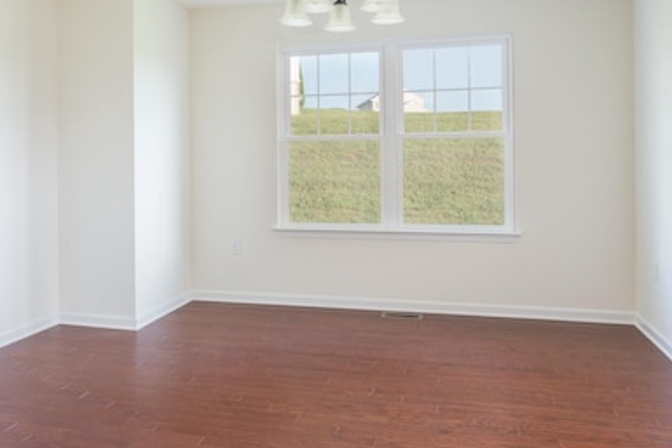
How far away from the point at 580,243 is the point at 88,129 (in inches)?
149

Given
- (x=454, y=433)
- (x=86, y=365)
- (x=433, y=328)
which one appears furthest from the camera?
(x=433, y=328)

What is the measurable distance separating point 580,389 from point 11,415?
289 cm

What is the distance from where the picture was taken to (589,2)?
439cm

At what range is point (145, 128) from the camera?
441 cm

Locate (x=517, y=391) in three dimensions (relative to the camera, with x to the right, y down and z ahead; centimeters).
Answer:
(95, 87, 329)

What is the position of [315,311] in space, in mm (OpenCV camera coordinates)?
(-179, 699, 4947)

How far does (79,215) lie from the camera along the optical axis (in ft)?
14.4

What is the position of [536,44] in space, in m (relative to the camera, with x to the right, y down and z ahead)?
(1.52, -1.37, 4.51)

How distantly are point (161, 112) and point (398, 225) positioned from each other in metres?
2.12

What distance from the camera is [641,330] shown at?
437cm

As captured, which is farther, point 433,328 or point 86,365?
point 433,328

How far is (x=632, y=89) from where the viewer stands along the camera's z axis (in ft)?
14.4

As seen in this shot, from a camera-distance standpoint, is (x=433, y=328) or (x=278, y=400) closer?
(x=278, y=400)

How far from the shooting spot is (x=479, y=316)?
4759mm

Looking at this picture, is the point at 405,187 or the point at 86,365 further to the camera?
the point at 405,187

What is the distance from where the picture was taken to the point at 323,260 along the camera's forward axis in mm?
5041

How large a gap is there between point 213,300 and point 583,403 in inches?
123

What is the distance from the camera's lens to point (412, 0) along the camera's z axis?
465cm

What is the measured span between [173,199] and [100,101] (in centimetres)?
101

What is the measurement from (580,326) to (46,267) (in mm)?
3938

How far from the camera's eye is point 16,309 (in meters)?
4.11

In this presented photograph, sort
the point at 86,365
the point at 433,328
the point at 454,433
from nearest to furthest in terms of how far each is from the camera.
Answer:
the point at 454,433 < the point at 86,365 < the point at 433,328
